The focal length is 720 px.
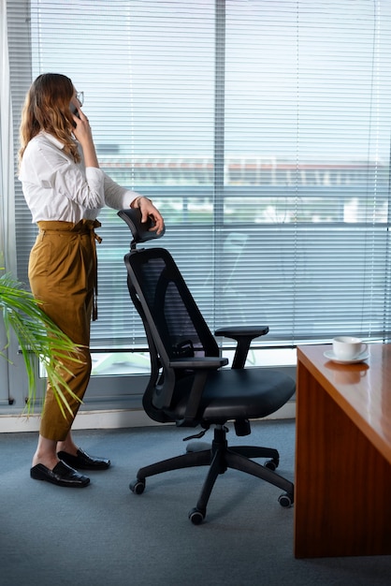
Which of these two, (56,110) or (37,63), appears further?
(37,63)

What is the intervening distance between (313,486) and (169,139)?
6.45ft

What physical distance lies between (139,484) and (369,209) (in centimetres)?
190

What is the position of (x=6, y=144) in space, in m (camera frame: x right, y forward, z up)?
(-0.92, 3.50, 0.72)

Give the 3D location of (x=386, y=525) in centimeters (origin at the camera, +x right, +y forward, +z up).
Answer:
(63, 238, -77)

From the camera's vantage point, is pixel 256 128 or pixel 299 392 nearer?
pixel 299 392

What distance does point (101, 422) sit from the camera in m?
3.71

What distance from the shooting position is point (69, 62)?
348 centimetres

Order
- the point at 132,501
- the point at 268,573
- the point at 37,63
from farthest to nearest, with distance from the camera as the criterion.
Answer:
the point at 37,63 → the point at 132,501 → the point at 268,573

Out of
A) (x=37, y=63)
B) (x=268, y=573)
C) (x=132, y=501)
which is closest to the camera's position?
(x=268, y=573)

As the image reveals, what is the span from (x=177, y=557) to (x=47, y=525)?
1.79 feet

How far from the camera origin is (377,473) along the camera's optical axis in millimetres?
2355

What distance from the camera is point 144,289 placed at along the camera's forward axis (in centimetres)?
266

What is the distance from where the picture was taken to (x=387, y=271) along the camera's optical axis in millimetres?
3861

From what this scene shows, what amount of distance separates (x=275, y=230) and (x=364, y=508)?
1726 millimetres

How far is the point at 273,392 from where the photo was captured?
8.80 ft

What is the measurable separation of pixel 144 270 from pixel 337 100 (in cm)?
160

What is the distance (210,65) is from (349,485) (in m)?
2.19

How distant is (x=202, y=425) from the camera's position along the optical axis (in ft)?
8.89

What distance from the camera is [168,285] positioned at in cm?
288

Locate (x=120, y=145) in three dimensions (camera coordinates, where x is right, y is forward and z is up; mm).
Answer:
(-376, 3588, 736)

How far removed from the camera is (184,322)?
9.59 ft
